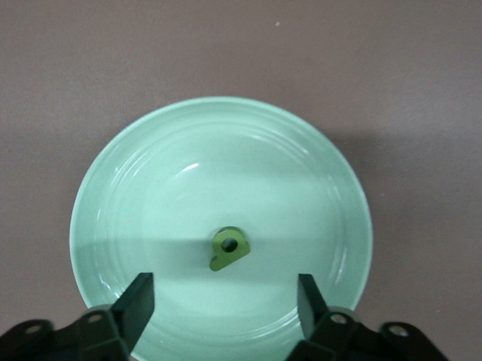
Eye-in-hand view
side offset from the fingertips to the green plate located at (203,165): left by 1.8 cm
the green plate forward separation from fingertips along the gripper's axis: 4.8 cm
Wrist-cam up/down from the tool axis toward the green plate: up
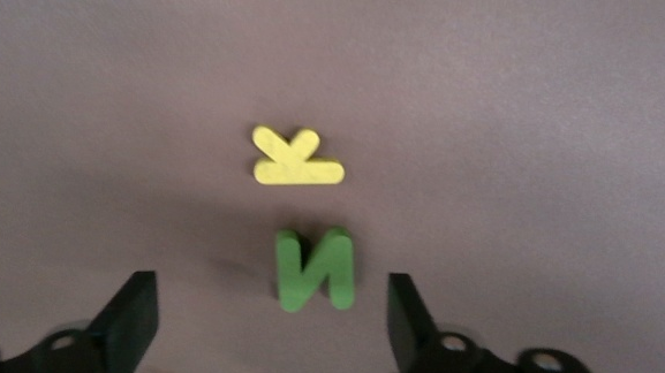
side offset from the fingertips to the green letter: right by 2.3 cm
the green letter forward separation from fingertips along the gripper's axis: 1.1 cm
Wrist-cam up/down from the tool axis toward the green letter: up
